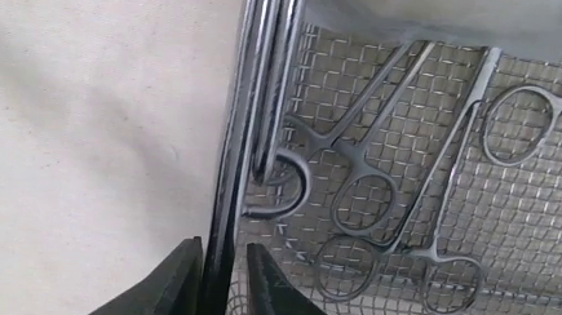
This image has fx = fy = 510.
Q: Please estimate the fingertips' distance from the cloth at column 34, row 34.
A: 3.7 inches.
